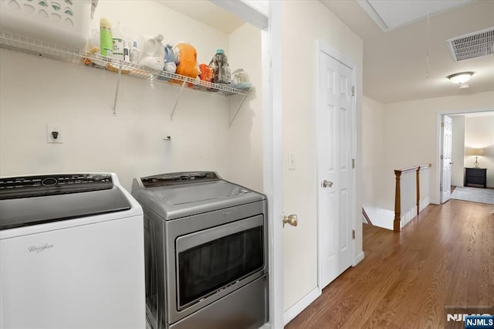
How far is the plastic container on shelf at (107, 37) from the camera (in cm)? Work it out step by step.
Edge pixels: (105, 18), (106, 56)
True span ≈ 21.2 cm
Span in pixels = √((106 - 105)² + (56 - 18)²) = 38 px
Focal length ≈ 230 px
Depth = focal length · true span / span in pixels = 230 · 21.2 / 38 = 128.3 cm
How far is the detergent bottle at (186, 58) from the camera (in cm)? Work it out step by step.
Edge pixels: (184, 42), (188, 77)
True span ≈ 22.9 cm
Span in pixels = √((188 - 184)² + (77 - 42)²) = 35 px
Depth = focal length · true span / span in pixels = 230 · 22.9 / 35 = 150.5 cm
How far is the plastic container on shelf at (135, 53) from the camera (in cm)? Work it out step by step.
Edge pixels: (135, 40), (135, 63)
True span ≈ 13.1 cm
Span in pixels = 63 - 40 = 23 px
Depth = focal length · true span / span in pixels = 230 · 13.1 / 23 = 131.0 cm
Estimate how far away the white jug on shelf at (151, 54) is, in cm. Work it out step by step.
Edge pixels: (159, 33), (159, 71)
True span ≈ 22.2 cm
Span in pixels = 71 - 33 = 38 px
Depth = focal length · true span / span in pixels = 230 · 22.2 / 38 = 134.4 cm
